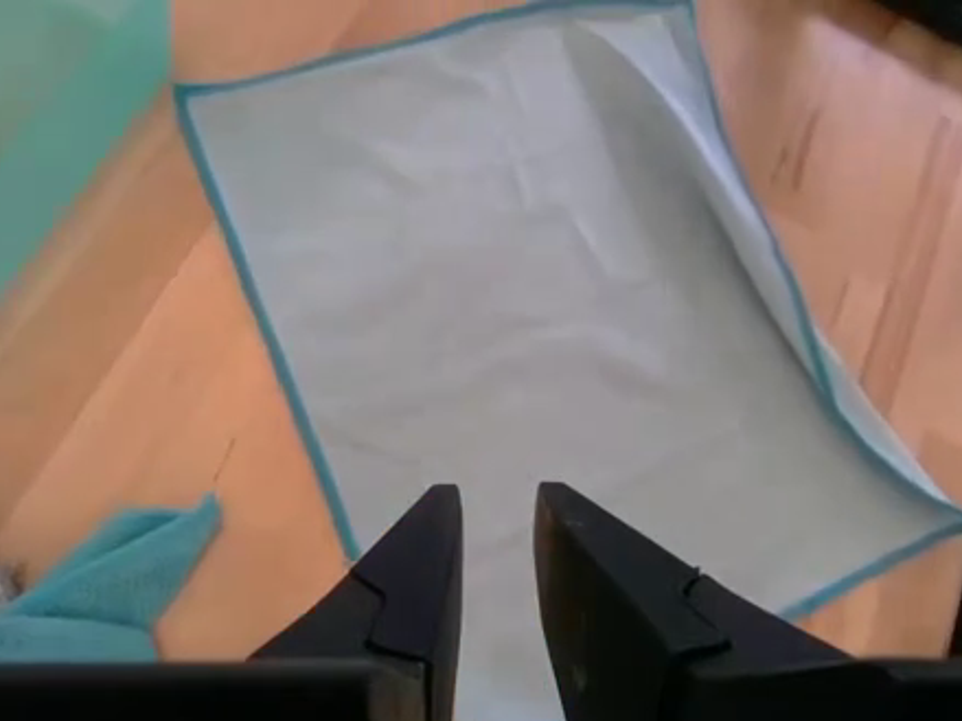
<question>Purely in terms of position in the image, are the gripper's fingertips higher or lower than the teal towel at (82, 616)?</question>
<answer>Higher.</answer>
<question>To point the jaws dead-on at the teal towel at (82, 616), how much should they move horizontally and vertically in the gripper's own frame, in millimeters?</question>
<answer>Left 165 millimeters and down 142 millimeters.</answer>
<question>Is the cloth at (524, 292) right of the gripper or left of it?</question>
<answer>Right.</answer>
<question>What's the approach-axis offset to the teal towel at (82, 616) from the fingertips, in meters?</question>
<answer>0.165 meters.</answer>
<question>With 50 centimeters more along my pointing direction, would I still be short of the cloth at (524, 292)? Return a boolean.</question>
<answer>False</answer>
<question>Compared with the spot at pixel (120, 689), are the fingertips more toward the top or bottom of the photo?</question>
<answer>Top.</answer>
